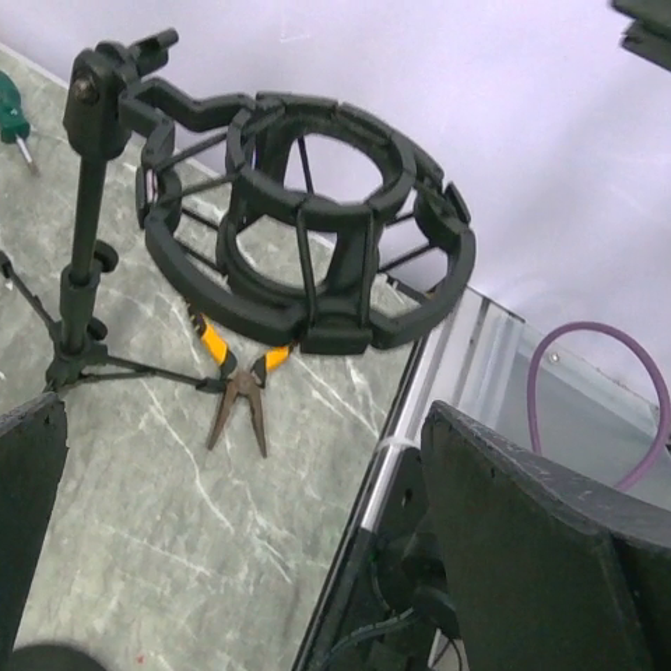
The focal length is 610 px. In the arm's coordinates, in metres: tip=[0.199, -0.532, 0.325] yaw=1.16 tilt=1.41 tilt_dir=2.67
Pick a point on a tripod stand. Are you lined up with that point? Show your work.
Tripod stand: pixel (111, 66)
Where the gripper would land, going straight down: (111, 577)
Gap right in the picture ≈ -0.047 m
Gap up in the picture ≈ 0.110 m
Picture right, in the arm's axes = (cos(yaw), sin(yaw)) = (cos(1.16), sin(1.16)) = (0.399, 0.917)
Picture up, in the arm's axes = (-sin(yaw), cos(yaw)) = (-0.917, 0.399)
Move = gap right × picture right + gap up × picture up = -0.047 × (0.399, 0.917) + 0.110 × (-0.917, 0.399) = (-0.120, 0.001) m
New position = tip + move = (0.199, -0.532) + (-0.120, 0.001) = (0.079, -0.531) m
Length of the move = √((-0.120)² + 0.001²) = 0.120 m
Lined up (within 0.02 m)? 0.120 ≥ 0.02, so no
